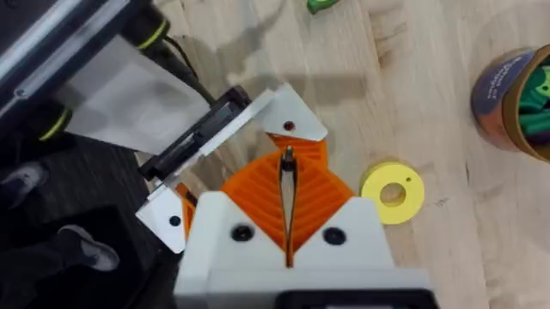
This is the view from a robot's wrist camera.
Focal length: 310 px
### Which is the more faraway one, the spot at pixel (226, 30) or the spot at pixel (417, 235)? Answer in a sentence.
Looking at the spot at pixel (226, 30) and the spot at pixel (417, 235), the one further back is the spot at pixel (417, 235).

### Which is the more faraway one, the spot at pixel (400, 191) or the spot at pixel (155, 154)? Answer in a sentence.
Looking at the spot at pixel (400, 191) and the spot at pixel (155, 154), the one further back is the spot at pixel (400, 191).

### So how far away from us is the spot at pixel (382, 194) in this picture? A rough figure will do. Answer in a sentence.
The camera is separated from the spot at pixel (382, 194) by 45 centimeters.

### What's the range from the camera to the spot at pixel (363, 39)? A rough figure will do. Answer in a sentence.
The range from the camera to the spot at pixel (363, 39) is 41 centimeters.

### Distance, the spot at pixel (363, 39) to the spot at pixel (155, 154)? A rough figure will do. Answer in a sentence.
The 3D distance between the spot at pixel (363, 39) and the spot at pixel (155, 154) comes to 31 centimeters.

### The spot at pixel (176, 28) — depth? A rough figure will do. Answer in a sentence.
From where the picture was taken, the spot at pixel (176, 28) is about 41 centimeters away.

